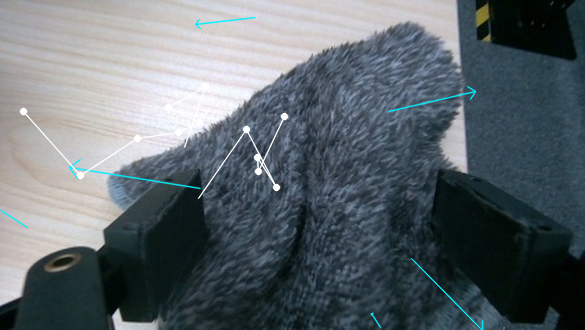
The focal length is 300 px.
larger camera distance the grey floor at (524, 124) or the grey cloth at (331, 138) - The grey floor.
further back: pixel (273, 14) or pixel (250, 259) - Pixel (273, 14).
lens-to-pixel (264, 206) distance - 3.7 inches.
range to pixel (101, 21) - 6.7 inches.
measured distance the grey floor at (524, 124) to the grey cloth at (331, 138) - 45.1 inches.
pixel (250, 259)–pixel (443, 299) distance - 2.4 inches.
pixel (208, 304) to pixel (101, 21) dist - 6.8 inches.
